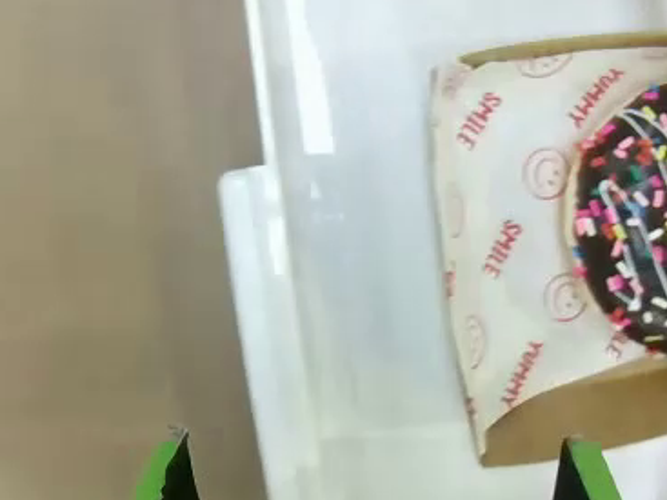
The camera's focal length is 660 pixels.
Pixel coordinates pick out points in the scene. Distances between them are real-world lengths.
Operator: Can you measure point (657,257) to point (124,126)?
Robot: 18.7 cm
Operator: For the log: distance between point (86,342) and point (31,48)?
Robot: 11.5 cm
Operator: Please tell me the depth of point (286,208) as seen from the camera.
Robot: 22.0 cm
